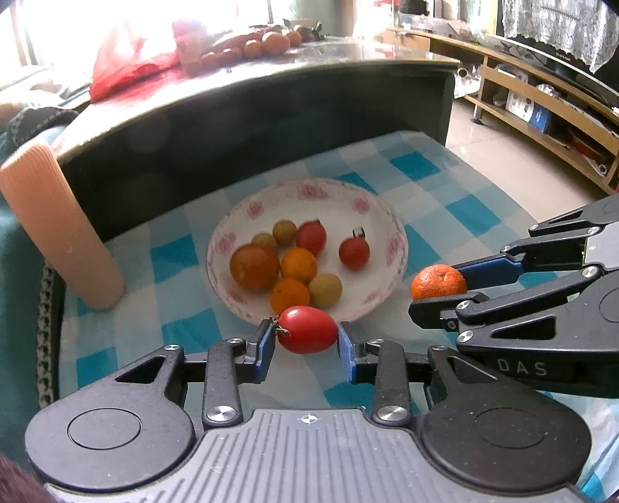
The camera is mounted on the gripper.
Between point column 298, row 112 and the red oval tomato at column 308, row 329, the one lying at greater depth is point column 298, row 112.
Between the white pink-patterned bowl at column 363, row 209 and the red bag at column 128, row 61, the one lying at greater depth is the red bag.
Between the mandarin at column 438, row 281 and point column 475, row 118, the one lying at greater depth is point column 475, row 118.
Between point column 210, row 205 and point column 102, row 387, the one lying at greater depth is point column 210, row 205.
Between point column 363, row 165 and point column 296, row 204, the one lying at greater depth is point column 363, row 165.
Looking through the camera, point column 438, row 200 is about 327 mm away.
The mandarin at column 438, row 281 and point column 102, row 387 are 170 mm apart.
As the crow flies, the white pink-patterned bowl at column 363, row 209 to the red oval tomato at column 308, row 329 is 189 mm.
